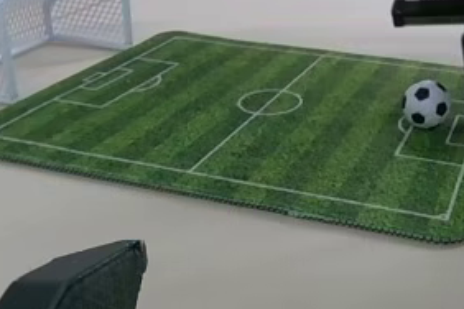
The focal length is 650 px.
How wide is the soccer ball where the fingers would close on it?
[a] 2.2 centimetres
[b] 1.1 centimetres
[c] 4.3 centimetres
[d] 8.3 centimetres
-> [a]
